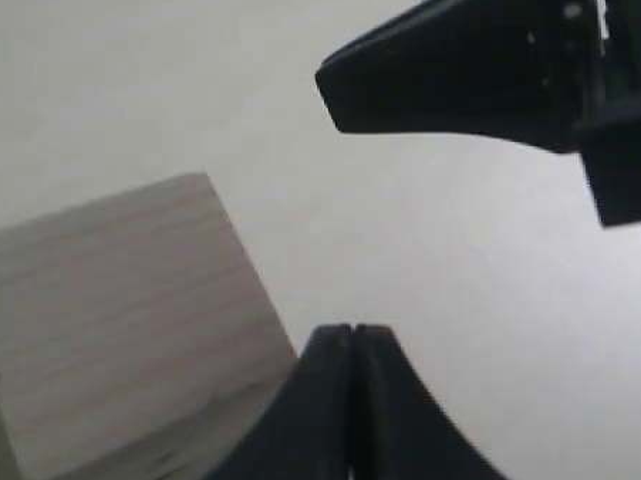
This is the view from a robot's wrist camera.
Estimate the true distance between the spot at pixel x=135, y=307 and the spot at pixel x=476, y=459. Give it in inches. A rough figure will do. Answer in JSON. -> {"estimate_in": 3}
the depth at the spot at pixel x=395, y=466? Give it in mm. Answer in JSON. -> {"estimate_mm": 77}
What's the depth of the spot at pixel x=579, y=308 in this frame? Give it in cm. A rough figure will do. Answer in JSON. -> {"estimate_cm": 39}
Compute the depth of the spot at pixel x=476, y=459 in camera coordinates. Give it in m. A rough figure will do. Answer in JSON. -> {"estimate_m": 0.08}
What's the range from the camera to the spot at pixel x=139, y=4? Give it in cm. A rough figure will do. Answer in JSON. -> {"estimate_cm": 42}
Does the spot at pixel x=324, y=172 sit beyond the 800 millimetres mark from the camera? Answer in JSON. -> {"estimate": false}
